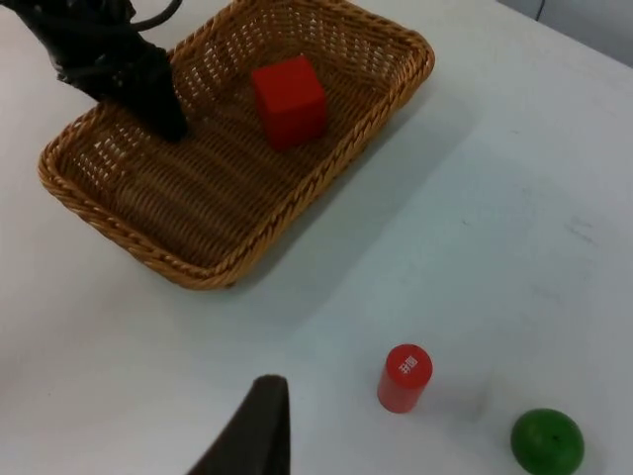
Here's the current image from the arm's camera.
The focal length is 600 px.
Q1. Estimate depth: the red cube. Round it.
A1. That's 48 centimetres.

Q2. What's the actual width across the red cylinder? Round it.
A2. 3 centimetres

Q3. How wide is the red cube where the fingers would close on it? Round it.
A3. 5 centimetres, roughly.

